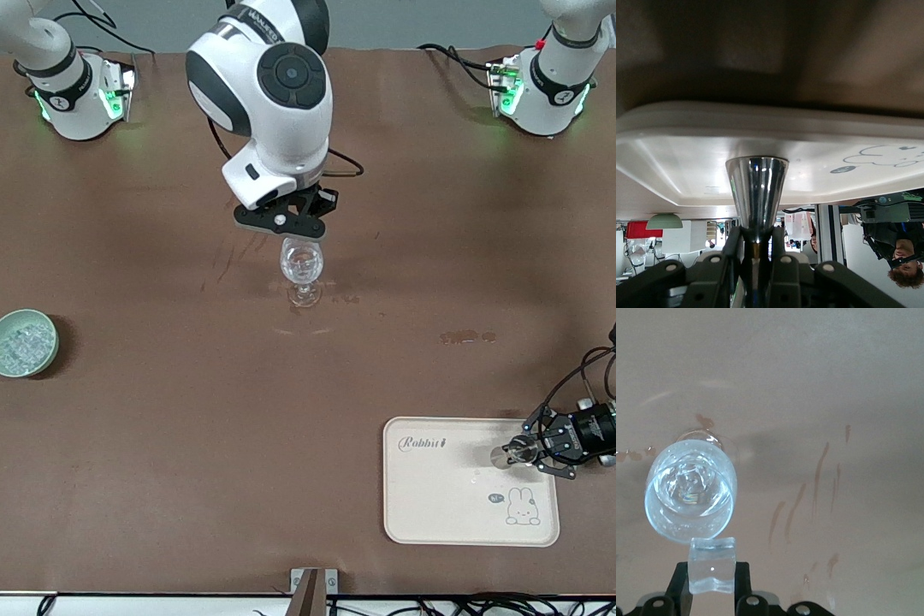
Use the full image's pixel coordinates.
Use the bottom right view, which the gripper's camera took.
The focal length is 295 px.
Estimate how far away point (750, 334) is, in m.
0.37
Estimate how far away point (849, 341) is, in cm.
37.7
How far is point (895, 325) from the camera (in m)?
0.38
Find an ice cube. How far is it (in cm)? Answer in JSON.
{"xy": [712, 565], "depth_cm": 14.7}
